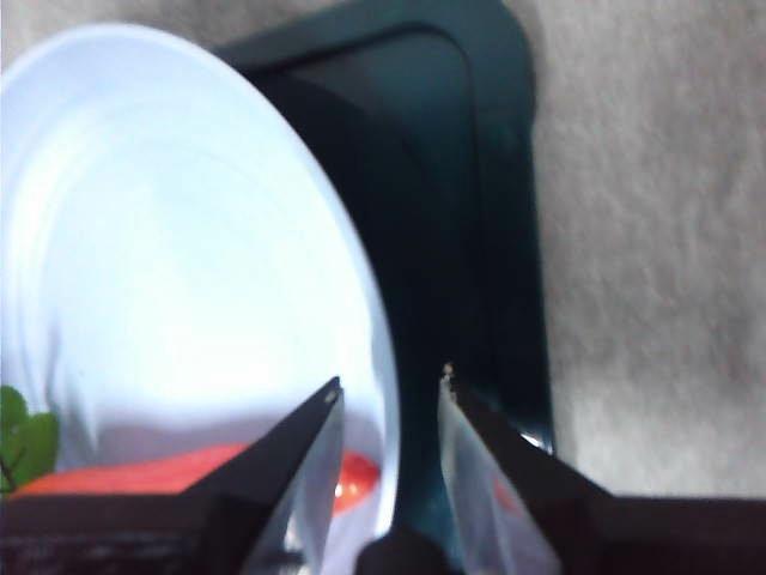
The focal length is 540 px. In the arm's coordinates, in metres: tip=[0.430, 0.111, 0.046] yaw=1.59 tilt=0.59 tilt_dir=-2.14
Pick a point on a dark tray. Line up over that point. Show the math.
Dark tray: at (467, 180)
Going straight down, the gripper lands at: (398, 414)
Gap right in the image ≈ 0.009 m
Gap up in the image ≈ 0.055 m
Image right, in the arm's axes = (cos(yaw), sin(yaw)) = (cos(1.59), sin(1.59)) = (-0.019, 1.000)
Image up, in the arm's axes = (-sin(yaw), cos(yaw)) = (-1.000, -0.019)
Move = gap right × image right + gap up × image up = 0.009 × (-0.019, 1.000) + 0.055 × (-1.000, -0.019) = (-0.055, 0.008) m
Target = tip + move = (0.430, 0.111) + (-0.055, 0.008) = (0.375, 0.119) m
Length of the move = √((-0.055)² + 0.008²) = 0.056 m
Already lined up (within 0.02 m)? 0.056 ≥ 0.02, so no
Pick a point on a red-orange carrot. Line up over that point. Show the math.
Red-orange carrot: at (181, 473)
Going straight down, the gripper lands at: (398, 414)
Gap right in the image ≈ -0.068 m
Gap up in the image ≈ -0.027 m
Image right, in the arm's axes = (cos(yaw), sin(yaw)) = (cos(1.59), sin(1.59)) = (-0.019, 1.000)
Image up, in the arm's axes = (-sin(yaw), cos(yaw)) = (-1.000, -0.019)
Move = gap right × image right + gap up × image up = -0.068 × (-0.019, 1.000) + (-0.027) × (-1.000, -0.019) = (0.028, -0.067) m
Target = tip + move = (0.430, 0.111) + (0.028, -0.067) = (0.458, 0.044) m
Length of the move = √(0.028² + (-0.067)²) = 0.073 m
Already lined up (within 0.02 m)? 0.073 ≥ 0.02, so no
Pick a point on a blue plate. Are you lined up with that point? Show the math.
Blue plate: at (181, 240)
Going straight down, the gripper lands at: (398, 414)
Gap right in the image ≈ -0.086 m
Gap up in the image ≈ 0.041 m
Image right, in the arm's axes = (cos(yaw), sin(yaw)) = (cos(1.59), sin(1.59)) = (-0.019, 1.000)
Image up, in the arm's axes = (-sin(yaw), cos(yaw)) = (-1.000, -0.019)
Move = gap right × image right + gap up × image up = -0.086 × (-0.019, 1.000) + 0.041 × (-1.000, -0.019) = (-0.039, -0.087) m
Target = tip + move = (0.430, 0.111) + (-0.039, -0.087) = (0.391, 0.024) m
Length of the move = √((-0.039)² + (-0.087)²) = 0.095 m
Lined up (within 0.02 m)? 0.095 ≥ 0.02, so no
